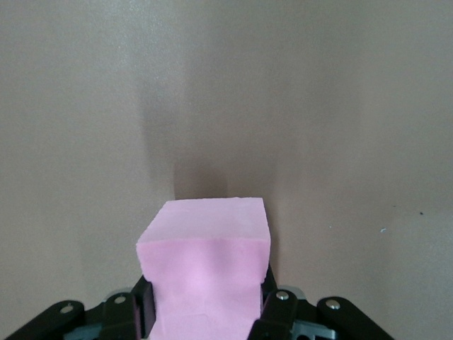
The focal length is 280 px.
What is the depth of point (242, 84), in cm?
18.0
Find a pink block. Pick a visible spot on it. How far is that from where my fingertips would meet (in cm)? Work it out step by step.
Where the fingertips would meet: at (210, 270), depth ≈ 16.4 cm
Pink block: at (203, 249), depth ≈ 12.6 cm
Forward = object depth - fingertip depth = 12.6 - 16.4 = -3.8 cm
Right of the fingertips ≈ -0.1 cm
Down from the fingertips ≈ -2.4 cm
Distance = √(forward² + right² + down²) = √((-3.8)² + (-0.1)² + (-2.4)²) = 4.5 cm
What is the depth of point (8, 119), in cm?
17.9
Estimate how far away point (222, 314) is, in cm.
13.3
